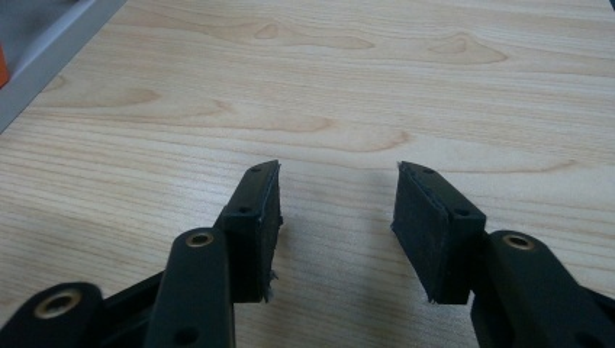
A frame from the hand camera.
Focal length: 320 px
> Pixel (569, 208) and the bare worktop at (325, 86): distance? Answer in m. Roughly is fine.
0.11m.
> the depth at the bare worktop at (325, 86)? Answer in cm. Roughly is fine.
15cm.
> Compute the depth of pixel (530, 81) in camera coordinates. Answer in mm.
151mm.
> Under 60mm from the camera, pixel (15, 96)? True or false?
False.
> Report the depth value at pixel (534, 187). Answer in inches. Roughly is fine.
5in.
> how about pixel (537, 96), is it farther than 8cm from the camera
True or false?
True.
